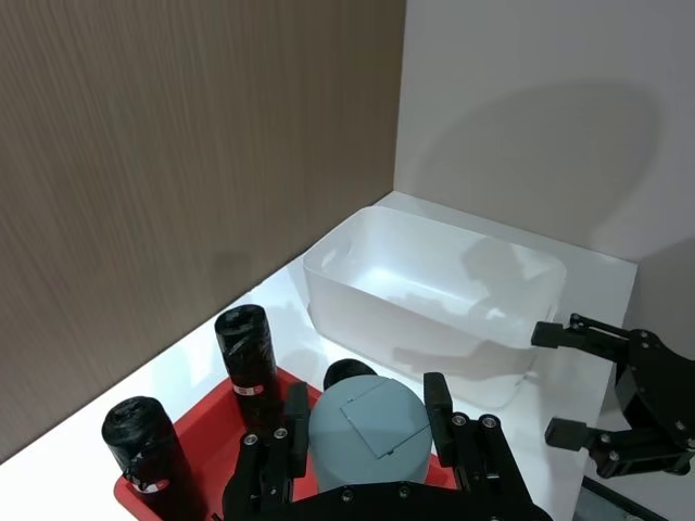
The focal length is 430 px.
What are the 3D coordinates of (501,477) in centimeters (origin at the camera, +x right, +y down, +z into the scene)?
(5.3, 7.8, 14.8)

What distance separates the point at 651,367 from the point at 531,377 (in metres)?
0.305

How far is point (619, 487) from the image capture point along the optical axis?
1.017 m

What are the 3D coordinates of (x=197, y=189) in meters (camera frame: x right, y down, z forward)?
(-0.188, -0.081, 0.528)

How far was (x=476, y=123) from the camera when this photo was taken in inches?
31.65

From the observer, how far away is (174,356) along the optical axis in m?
0.574

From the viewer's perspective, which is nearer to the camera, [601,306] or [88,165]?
[88,165]

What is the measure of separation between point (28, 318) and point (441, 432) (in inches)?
16.96

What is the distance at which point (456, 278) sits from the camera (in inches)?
25.93

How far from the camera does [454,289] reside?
669mm

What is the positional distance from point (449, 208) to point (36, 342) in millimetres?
745

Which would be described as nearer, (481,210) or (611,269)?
(611,269)

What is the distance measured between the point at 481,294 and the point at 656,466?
42.7 centimetres

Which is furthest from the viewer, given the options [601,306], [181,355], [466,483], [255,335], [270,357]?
[601,306]

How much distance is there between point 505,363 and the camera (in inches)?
17.45

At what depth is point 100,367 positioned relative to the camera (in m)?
0.502

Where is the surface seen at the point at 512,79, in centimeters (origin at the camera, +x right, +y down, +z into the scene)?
(28.1, -30.3, 73.5)

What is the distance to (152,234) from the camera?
499 millimetres

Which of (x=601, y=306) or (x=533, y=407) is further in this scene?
(x=601, y=306)

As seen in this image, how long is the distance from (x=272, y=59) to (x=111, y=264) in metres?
0.322

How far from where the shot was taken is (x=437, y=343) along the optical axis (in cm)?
47.6

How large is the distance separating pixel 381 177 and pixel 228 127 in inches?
17.17

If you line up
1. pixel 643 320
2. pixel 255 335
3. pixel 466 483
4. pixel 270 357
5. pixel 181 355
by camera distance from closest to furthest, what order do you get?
1. pixel 466 483
2. pixel 255 335
3. pixel 270 357
4. pixel 181 355
5. pixel 643 320
